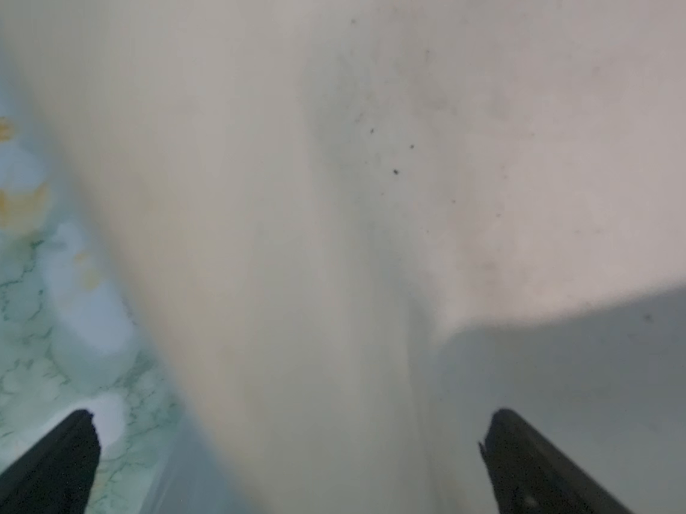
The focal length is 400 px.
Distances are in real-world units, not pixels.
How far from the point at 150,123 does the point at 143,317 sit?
0.058 meters

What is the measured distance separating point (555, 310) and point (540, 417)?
0.035 m

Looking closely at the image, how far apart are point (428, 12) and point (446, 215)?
4.3cm

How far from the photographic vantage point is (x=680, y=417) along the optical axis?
13.4 centimetres

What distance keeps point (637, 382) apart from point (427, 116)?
0.304 feet

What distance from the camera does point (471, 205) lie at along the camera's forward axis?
3.97 inches

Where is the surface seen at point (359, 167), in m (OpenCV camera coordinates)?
(0.004, -0.020, 0.096)

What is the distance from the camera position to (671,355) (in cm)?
12.4

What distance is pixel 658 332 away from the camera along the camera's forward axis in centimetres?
12.0

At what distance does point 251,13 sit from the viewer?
8.0 cm

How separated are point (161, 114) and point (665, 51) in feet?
0.357

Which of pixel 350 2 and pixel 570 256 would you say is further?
pixel 570 256

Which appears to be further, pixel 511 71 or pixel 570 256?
pixel 570 256

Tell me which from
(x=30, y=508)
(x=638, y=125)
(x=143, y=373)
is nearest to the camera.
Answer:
(x=30, y=508)

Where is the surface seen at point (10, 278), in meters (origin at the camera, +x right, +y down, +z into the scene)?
(-0.104, 0.007, 0.114)

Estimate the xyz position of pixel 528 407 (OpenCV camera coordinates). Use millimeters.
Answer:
(52, 39, 132)

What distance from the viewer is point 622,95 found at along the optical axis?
90 mm

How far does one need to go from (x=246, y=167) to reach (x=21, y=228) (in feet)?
0.238

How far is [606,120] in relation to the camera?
9.3 centimetres

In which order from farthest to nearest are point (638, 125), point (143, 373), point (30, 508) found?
point (143, 373), point (638, 125), point (30, 508)

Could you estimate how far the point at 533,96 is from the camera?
90mm

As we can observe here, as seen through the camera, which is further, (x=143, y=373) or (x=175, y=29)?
(x=143, y=373)

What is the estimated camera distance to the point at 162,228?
0.350ft
